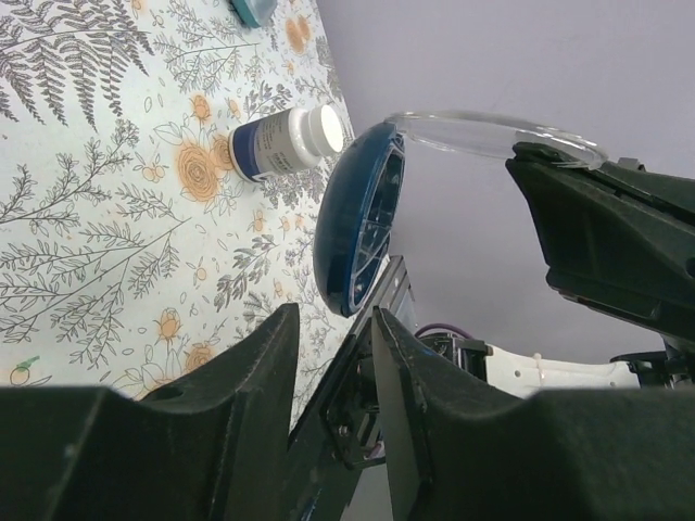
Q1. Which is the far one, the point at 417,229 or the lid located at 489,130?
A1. the point at 417,229

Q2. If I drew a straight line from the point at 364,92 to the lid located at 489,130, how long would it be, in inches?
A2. approximately 21.5 inches

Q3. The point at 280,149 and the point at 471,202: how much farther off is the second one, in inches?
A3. approximately 13.3 inches

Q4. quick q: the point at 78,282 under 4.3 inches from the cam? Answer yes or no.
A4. no

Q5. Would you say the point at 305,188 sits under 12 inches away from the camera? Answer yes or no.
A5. no

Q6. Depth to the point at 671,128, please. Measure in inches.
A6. approximately 21.6 inches

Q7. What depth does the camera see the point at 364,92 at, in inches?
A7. approximately 25.6 inches

